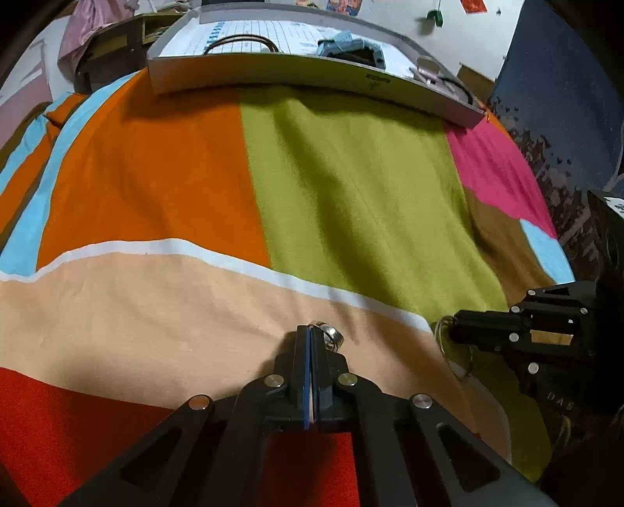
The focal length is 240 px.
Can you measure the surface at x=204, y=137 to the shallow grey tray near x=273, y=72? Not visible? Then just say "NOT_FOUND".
0.072 m.

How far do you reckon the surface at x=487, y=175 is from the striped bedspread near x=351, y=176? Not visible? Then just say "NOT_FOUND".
0.216 m.

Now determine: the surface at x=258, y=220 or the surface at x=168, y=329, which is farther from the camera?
The surface at x=258, y=220.

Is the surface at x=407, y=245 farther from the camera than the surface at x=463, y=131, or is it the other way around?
The surface at x=463, y=131.

